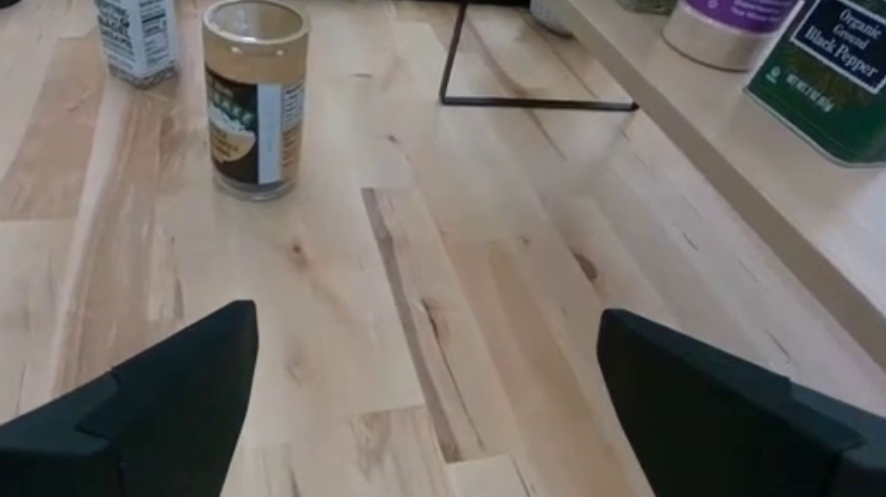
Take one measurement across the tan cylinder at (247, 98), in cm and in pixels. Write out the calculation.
Actual size ≈ 5.6 cm
Opposite edges: (207, 98), (303, 98)
Size in pixels = 303 - 207 = 96 px
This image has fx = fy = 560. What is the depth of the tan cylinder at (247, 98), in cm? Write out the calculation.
Distance = focal length × actual size / size in pixels = 560 × 5.6 / 96 = 32.7 cm
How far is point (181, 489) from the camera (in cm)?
7.5
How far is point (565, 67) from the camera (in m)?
0.579
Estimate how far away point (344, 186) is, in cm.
39.1
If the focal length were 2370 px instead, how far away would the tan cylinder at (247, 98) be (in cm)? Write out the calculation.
Distance = focal length × actual size / size in pixels = 2370 × 5.6 / 96 = 138.2 cm
